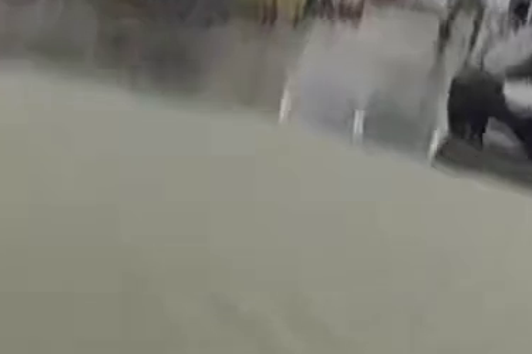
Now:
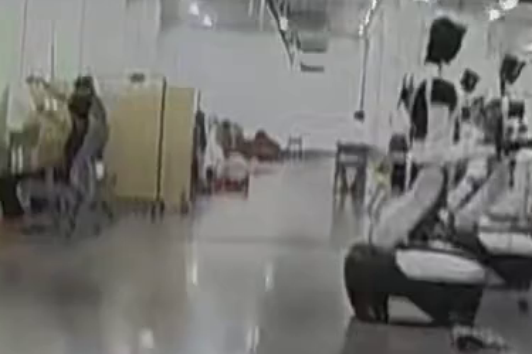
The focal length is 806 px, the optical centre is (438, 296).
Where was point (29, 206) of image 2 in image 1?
out of view
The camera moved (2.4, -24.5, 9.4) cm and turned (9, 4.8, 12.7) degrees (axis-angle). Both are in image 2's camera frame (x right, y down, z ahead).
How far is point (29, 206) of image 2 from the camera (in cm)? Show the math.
Match in image 1: out of view, so can't triangulate
Depth: about 631.8 cm
